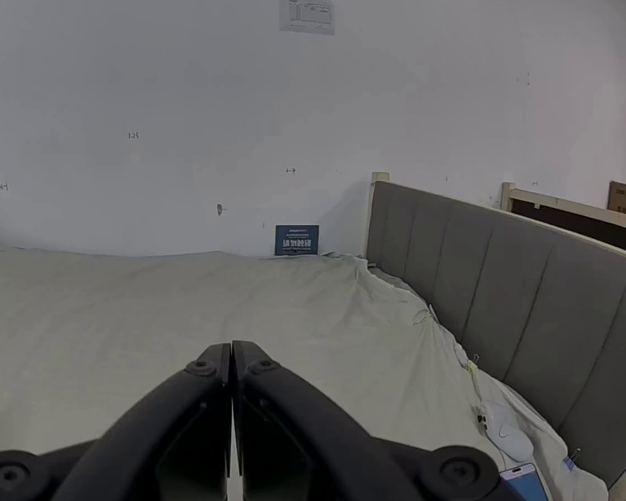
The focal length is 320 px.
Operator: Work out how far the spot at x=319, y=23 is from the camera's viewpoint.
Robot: Depth: 104.3 centimeters.
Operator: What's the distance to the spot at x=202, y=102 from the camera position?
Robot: Its depth is about 102.6 centimeters.
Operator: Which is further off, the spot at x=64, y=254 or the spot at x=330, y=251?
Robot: The more distant is the spot at x=330, y=251.
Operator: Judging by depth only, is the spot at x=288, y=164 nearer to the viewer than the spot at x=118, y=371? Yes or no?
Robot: No
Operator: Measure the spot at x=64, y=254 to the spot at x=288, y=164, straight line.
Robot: The distance is about 94.9 centimeters.
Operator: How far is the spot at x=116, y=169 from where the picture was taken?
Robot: Roughly 100.8 centimeters from the viewpoint.
